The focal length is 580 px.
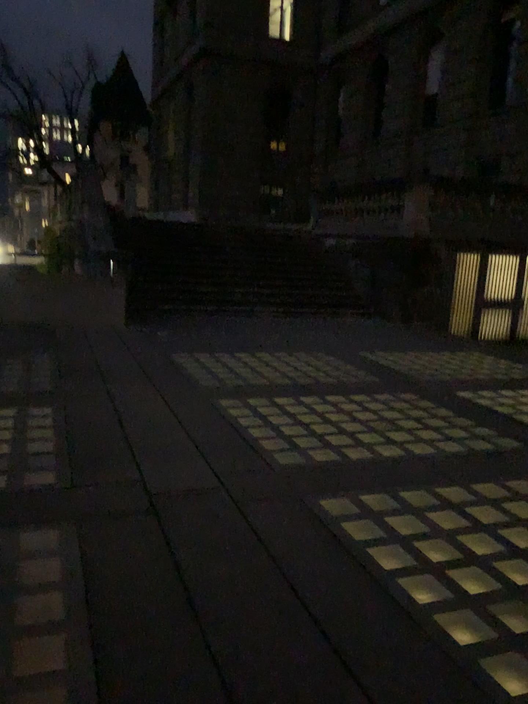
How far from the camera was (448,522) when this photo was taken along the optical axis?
314cm

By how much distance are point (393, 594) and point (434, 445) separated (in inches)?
79.1

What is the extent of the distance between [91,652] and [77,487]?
1.38m

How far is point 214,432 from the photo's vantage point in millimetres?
4371

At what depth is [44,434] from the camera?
4.08 meters

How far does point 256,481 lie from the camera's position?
3.54m

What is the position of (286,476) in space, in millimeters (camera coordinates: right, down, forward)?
(145, 825, 3652)

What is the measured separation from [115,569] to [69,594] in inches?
9.3

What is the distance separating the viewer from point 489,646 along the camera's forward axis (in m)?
2.19

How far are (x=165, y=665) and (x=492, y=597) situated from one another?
141cm

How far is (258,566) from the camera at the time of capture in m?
2.61

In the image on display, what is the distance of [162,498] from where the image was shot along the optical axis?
10.6 feet

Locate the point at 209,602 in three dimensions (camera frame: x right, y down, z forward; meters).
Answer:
(-0.22, 1.03, 2.33)

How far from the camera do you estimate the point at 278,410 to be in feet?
16.2

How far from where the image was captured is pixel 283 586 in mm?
2471

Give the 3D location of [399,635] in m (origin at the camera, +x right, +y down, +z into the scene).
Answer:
(0.52, 1.11, 2.22)

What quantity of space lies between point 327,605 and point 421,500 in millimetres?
1250
